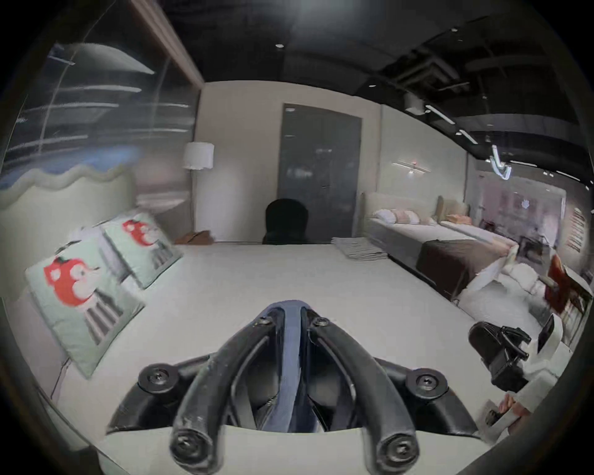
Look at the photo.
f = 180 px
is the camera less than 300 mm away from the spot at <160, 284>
no
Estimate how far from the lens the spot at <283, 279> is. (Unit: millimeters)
about 840 mm
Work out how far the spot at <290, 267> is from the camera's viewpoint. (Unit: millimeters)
about 969 mm
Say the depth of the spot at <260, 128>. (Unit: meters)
about 2.334 m
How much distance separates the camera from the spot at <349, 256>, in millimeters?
about 1126 mm
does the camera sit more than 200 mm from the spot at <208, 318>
yes
